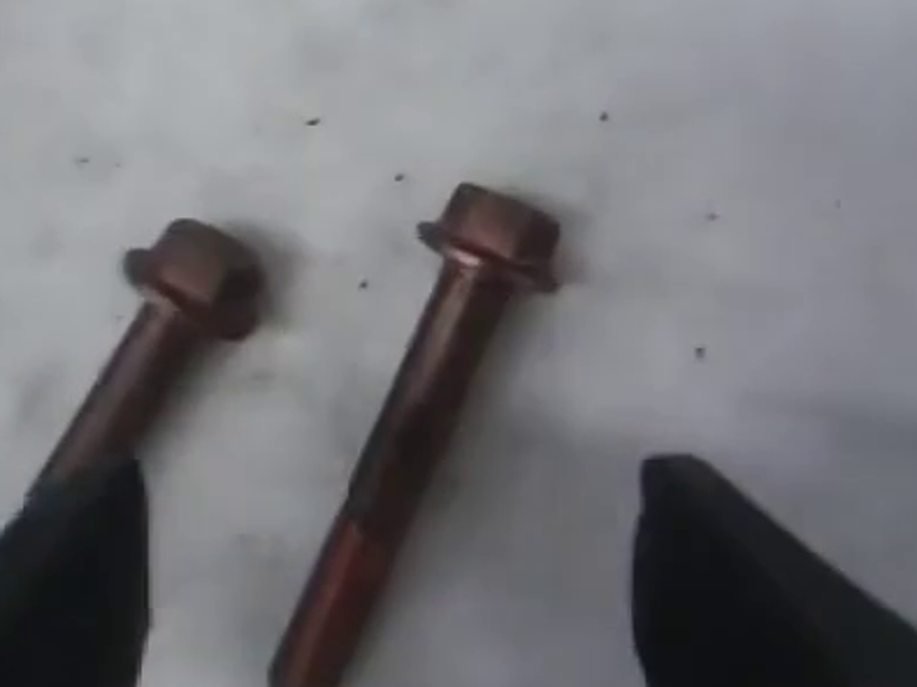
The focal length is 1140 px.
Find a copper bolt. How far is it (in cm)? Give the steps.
Location: (400, 449)
Edges: (351, 660), (508, 196)
Size in the image = sqrt((508 - 351)^2 + (660 - 196)^2) = 490 px
Actual size ≈ 7.0 cm
Depth = focal length * actual size / size in the image = 1140 * 7.0 / 490 = 16.3 cm
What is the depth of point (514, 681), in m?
0.159
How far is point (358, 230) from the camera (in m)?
0.165
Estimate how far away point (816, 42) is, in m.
0.157
